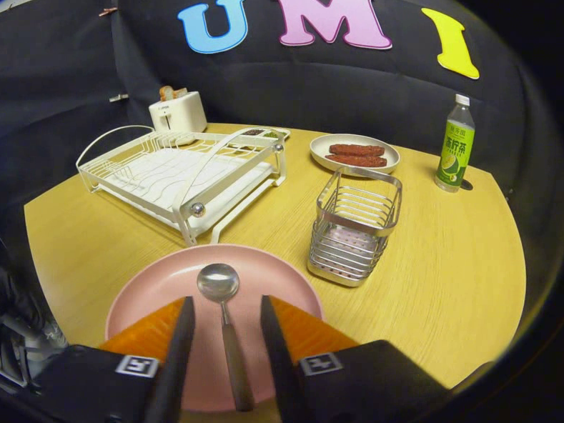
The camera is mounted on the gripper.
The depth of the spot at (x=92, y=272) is 9.3 inches.
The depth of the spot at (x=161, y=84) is 30.5 inches.
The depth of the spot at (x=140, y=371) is 2.0 inches.
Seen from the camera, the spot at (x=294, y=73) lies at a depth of 23.9 inches.
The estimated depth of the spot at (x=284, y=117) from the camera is 28.5 inches.
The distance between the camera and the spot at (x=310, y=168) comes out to 18.3 inches.
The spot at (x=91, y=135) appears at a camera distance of 29.7 inches.
